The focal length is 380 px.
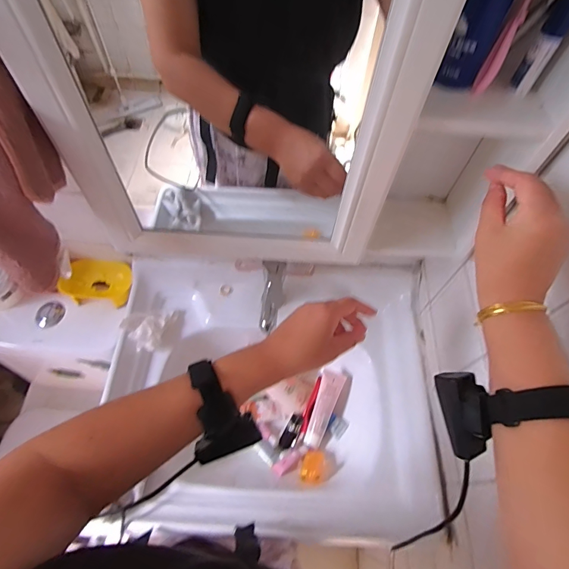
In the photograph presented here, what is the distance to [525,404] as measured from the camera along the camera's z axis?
297mm

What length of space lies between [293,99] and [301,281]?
1.289ft

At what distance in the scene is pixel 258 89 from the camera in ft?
2.469

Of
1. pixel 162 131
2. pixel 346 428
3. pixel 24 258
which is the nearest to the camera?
pixel 24 258

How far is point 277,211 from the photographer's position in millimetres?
1041

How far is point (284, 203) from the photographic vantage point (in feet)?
3.410

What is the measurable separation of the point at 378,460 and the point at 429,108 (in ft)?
2.038

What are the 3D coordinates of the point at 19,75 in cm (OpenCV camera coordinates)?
(-22.9, -18.3, 32.1)

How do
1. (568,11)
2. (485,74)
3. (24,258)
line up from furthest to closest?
(24,258) > (485,74) > (568,11)

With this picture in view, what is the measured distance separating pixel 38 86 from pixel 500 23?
428 millimetres

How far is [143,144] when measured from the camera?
2.131 m

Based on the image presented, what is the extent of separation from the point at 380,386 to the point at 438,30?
2.208ft

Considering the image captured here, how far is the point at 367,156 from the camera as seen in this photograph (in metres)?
0.382

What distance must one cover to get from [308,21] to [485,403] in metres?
0.733

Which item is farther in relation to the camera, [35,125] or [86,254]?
[86,254]

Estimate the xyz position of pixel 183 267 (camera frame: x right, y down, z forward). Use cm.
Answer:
(-22.0, -4.1, 83.6)

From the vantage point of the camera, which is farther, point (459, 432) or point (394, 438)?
point (394, 438)

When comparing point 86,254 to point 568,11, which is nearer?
point 568,11

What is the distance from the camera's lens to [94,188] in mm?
437

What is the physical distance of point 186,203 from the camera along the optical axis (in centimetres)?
94.4

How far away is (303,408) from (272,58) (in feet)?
2.357

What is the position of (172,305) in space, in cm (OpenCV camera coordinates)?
(-24.6, 4.2, 85.8)

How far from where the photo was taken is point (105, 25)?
2056 mm
